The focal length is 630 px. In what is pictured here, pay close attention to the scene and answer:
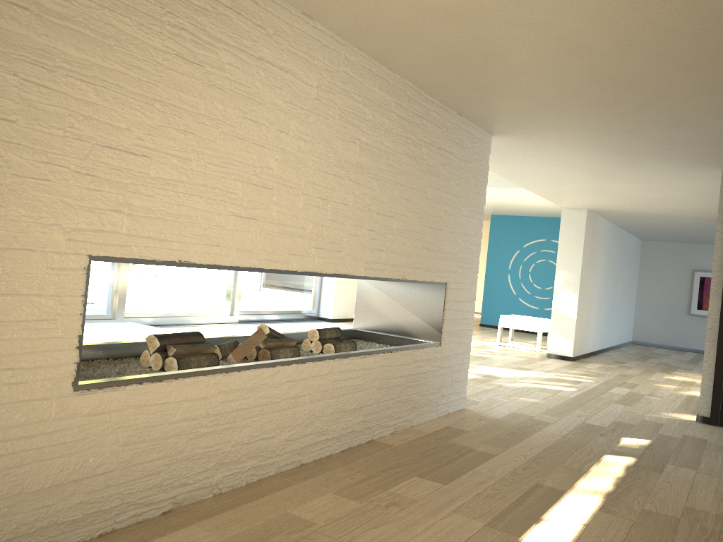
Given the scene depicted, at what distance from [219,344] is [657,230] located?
8441 millimetres

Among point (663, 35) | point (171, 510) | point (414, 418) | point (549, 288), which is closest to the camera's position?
point (171, 510)

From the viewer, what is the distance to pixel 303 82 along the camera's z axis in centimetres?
266

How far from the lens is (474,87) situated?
11.1 ft

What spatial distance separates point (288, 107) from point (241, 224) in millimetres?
546

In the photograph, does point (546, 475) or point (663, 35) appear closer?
point (663, 35)

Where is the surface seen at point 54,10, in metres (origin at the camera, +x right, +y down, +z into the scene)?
(-0.84, -0.69, 1.72)

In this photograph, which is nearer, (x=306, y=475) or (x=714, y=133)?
(x=306, y=475)

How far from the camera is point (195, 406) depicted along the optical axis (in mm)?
2272

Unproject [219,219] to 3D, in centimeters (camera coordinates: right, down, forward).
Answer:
(-52, -16, 230)

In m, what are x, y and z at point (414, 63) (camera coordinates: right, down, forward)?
(0.26, -0.98, 3.08)

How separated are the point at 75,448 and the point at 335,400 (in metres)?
1.38

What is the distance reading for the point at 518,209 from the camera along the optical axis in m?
11.0

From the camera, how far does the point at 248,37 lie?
2.35 meters

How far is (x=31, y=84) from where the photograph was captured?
5.51 feet

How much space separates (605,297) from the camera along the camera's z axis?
9.36m

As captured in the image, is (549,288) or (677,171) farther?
(549,288)

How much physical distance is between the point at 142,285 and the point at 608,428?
201 inches

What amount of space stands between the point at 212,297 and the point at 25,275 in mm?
6397

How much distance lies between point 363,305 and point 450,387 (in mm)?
809

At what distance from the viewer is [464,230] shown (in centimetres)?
418

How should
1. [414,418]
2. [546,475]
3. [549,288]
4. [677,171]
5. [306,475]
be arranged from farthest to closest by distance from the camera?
[549,288], [677,171], [414,418], [546,475], [306,475]

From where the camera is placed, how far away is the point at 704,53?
260 centimetres
